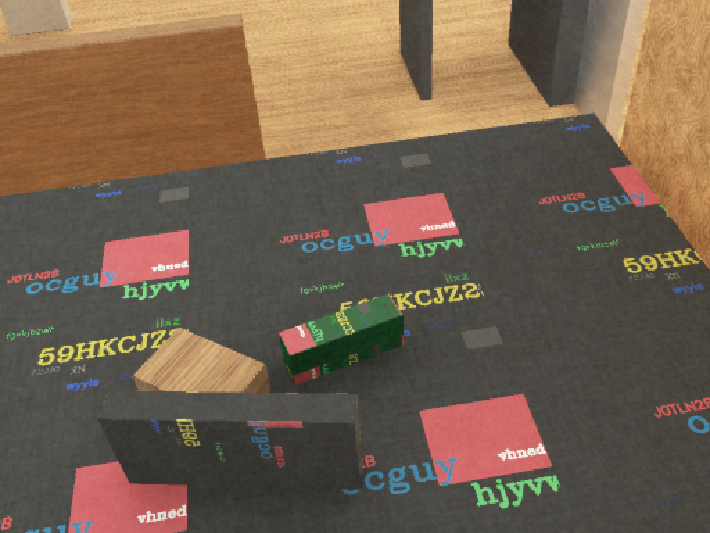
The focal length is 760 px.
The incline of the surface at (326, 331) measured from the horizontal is 0°.
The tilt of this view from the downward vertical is 47°.
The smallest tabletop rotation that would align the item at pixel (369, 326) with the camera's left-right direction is 23°.
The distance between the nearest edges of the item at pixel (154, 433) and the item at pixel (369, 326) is 4 in.
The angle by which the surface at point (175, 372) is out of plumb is 90°.
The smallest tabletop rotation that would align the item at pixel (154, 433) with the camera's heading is 83°.
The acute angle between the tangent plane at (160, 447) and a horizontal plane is 90°.
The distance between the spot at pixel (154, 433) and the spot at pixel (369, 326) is 10 in.
